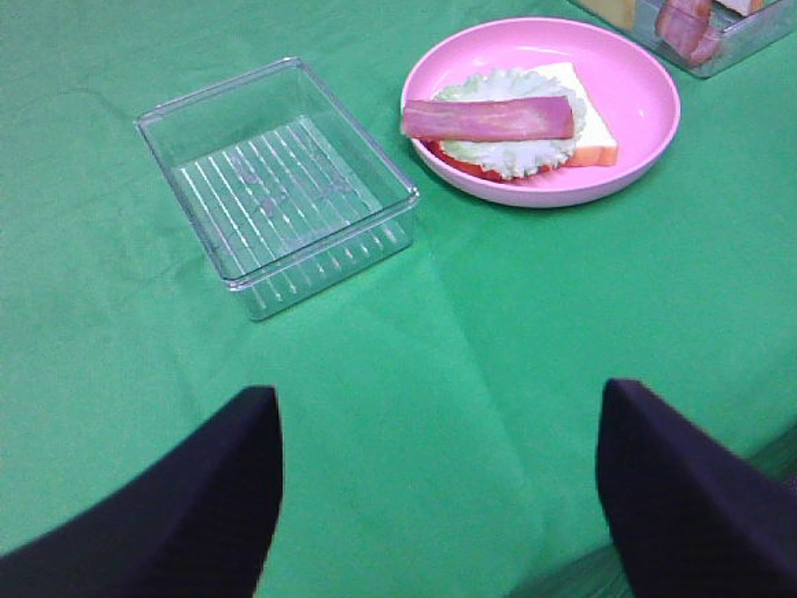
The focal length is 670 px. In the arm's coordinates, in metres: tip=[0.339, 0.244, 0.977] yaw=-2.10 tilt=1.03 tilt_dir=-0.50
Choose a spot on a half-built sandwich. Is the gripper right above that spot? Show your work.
Half-built sandwich: at (489, 121)
Going straight down, the gripper lands: below the image
Offset right in the image ≈ 0.035 m
Offset up in the image ≈ 0.336 m
Image right, in the arm's axes = (cos(yaw), sin(yaw)) = (cos(-2.10), sin(-2.10)) = (-0.505, -0.863)
Image up, in the arm's axes = (-sin(yaw), cos(yaw)) = (0.863, -0.505)
Move = offset right · image right + offset up · image up = 0.035 · (-0.505, -0.863) + 0.336 · (0.863, -0.505) = (0.272, -0.200) m
New position = tip + move = (0.339, 0.244) + (0.272, -0.200) = (0.611, 0.044) m
Distance to move = √(0.272² + (-0.200)²) = 0.338 m
Lined up (within 0.02 m)? 0.338 ≥ 0.02, so no
